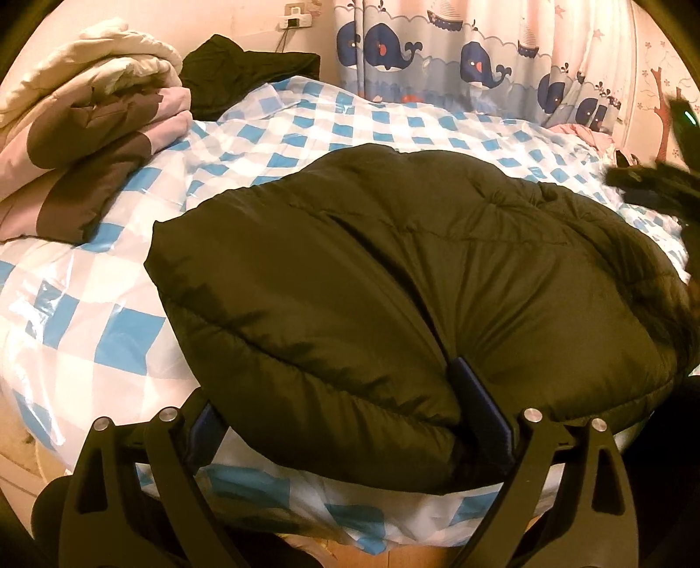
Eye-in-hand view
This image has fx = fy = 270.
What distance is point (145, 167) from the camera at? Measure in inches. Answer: 10.8 in
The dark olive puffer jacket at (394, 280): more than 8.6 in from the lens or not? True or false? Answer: False
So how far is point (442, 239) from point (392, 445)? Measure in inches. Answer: 4.0 in
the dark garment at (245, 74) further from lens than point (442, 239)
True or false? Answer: True
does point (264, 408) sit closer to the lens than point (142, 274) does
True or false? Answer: True
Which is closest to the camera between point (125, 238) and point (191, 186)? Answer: Point (125, 238)
